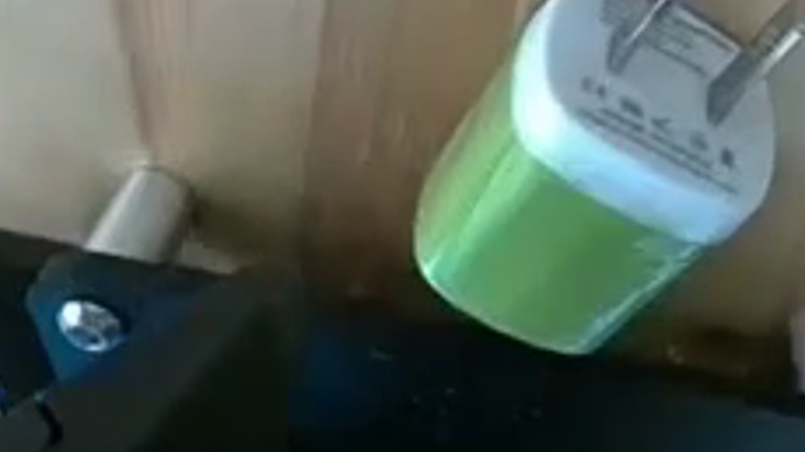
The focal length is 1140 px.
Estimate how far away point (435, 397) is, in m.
0.161
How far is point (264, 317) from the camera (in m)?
0.092
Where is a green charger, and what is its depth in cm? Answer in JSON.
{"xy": [593, 169], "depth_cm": 11.7}
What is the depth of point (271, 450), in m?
0.094
